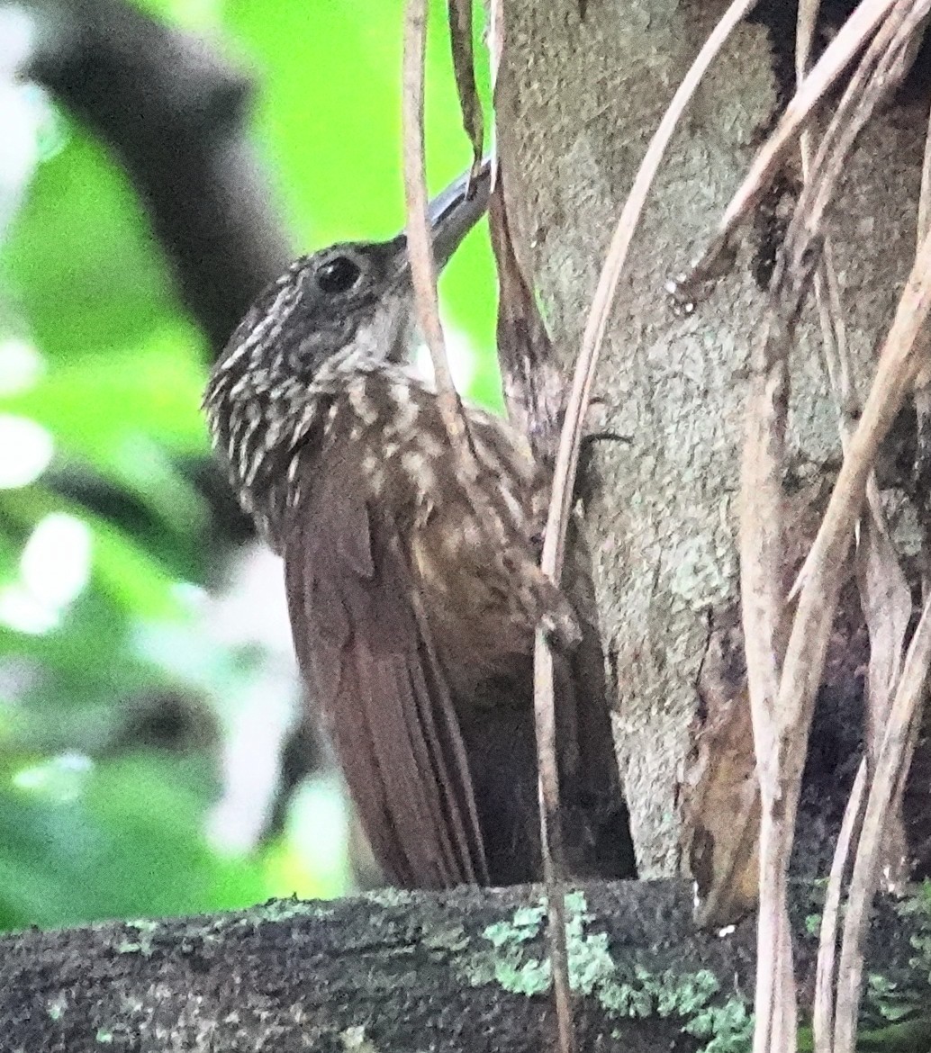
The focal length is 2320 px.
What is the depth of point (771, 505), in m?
0.271
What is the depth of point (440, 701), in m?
0.416
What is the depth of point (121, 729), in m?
0.584
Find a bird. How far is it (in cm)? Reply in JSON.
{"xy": [398, 557], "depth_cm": 42.6}
